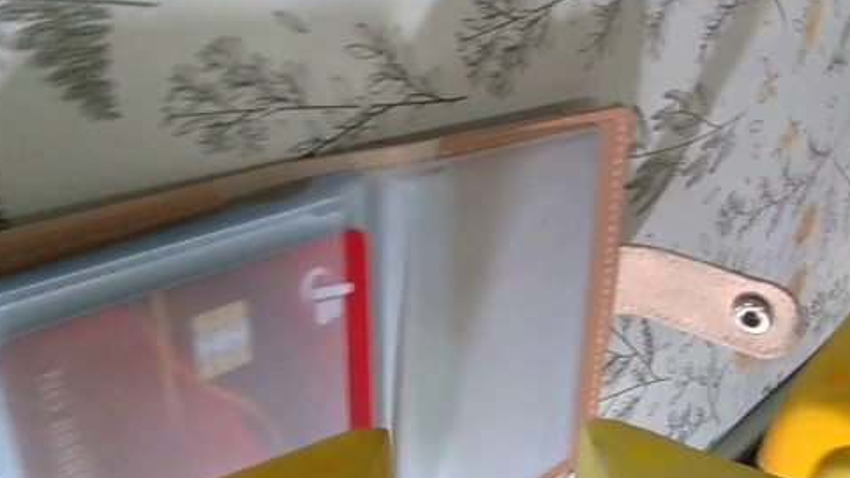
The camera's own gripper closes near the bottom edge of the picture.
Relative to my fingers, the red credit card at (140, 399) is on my left.
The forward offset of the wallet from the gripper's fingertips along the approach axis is 5.5 centimeters.
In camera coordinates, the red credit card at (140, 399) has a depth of 9.2 centimeters.
